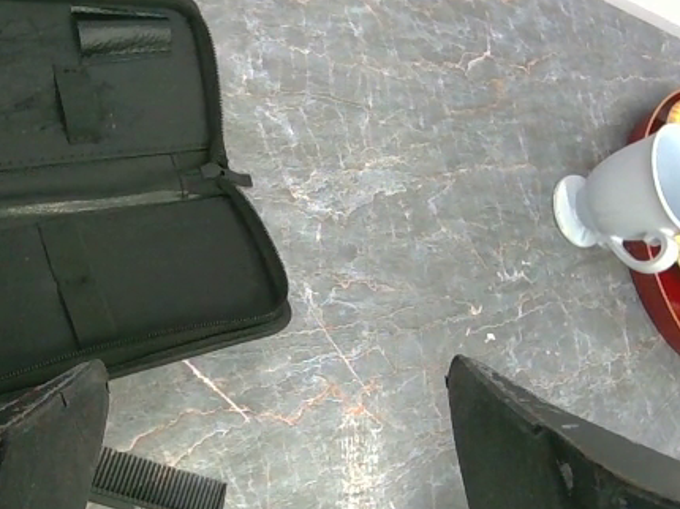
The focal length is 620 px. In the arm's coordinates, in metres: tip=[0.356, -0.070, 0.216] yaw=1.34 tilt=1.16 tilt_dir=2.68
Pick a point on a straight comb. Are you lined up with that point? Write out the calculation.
Straight comb: at (162, 489)
Going straight down, the gripper lands at: (102, 410)
Offset right in the picture ≈ 0.034 m
Offset up in the picture ≈ -0.041 m
Picture right, in the arm's axes = (cos(yaw), sin(yaw)) = (cos(1.34), sin(1.34)) = (0.229, 0.973)
Picture up, in the arm's axes = (-sin(yaw), cos(yaw)) = (-0.973, 0.229)
Move = offset right × picture right + offset up × picture up = 0.034 × (0.229, 0.973) + (-0.041) × (-0.973, 0.229) = (0.048, 0.024) m
New position = tip + move = (0.356, -0.070) + (0.048, 0.024) = (0.404, -0.046) m
Length of the move = √(0.048² + 0.024²) = 0.054 m
Lined up (within 0.02 m)? 0.054 ≥ 0.02, so no
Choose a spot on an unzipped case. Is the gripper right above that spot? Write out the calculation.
Unzipped case: at (7, 201)
Going straight down, the gripper lands at: (102, 410)
Offset right in the picture ≈ -0.057 m
Offset up in the picture ≈ 0.103 m
Picture right, in the arm's axes = (cos(yaw), sin(yaw)) = (cos(1.34), sin(1.34)) = (0.229, 0.973)
Picture up, in the arm's axes = (-sin(yaw), cos(yaw)) = (-0.973, 0.229)
Move = offset right × picture right + offset up × picture up = -0.057 × (0.229, 0.973) + 0.103 × (-0.973, 0.229) = (-0.113, -0.032) m
New position = tip + move = (0.356, -0.070) + (-0.113, -0.032) = (0.243, -0.102) m
Length of the move = √((-0.113)² + (-0.032)²) = 0.117 m
Lined up (within 0.02 m)? 0.117 ≥ 0.02, so no
